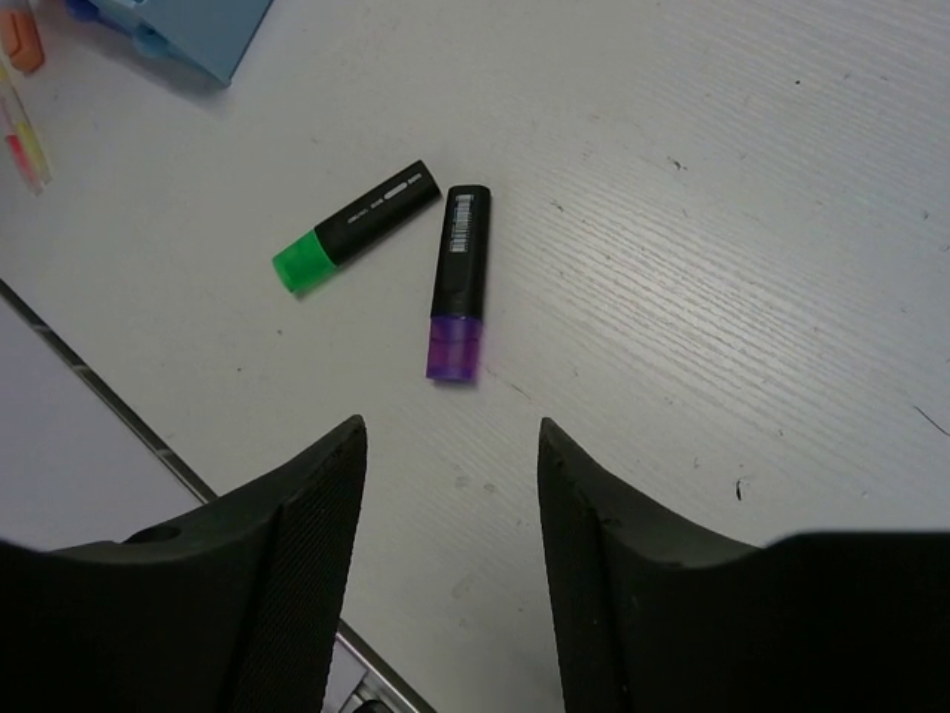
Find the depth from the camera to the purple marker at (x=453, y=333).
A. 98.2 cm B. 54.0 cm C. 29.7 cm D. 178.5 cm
C
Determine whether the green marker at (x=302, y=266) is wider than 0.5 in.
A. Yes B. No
A
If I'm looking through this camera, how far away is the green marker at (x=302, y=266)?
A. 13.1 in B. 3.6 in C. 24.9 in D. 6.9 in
A
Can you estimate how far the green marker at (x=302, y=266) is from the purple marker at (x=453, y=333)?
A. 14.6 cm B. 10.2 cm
B
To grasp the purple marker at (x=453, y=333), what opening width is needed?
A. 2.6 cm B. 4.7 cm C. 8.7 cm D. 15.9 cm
A
